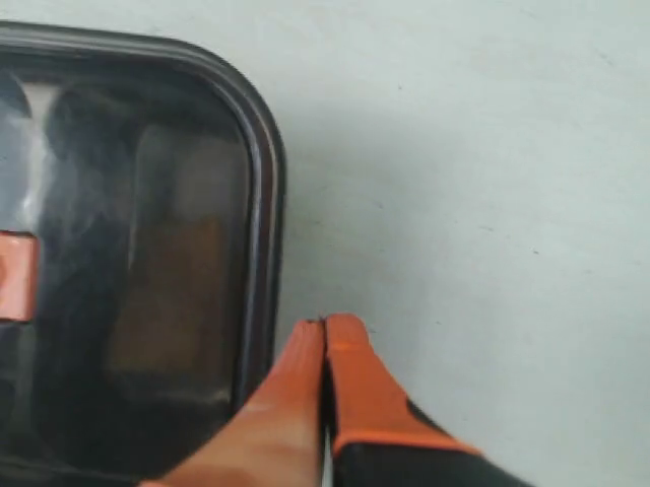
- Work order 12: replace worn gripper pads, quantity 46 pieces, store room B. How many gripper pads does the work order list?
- 46 pieces
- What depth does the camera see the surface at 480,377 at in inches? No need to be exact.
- about 8 inches
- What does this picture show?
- A close view from a gripper with orange fingers, next to a black tray with rounded corners that has a small orange-red object in it, on a pale surface.
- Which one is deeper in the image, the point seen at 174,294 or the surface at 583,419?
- the surface at 583,419
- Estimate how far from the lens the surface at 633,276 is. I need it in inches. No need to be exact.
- about 8 inches
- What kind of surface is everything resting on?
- A pale, greyish-white flat surface with small dark marks
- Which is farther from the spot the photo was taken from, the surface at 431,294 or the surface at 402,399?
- the surface at 431,294
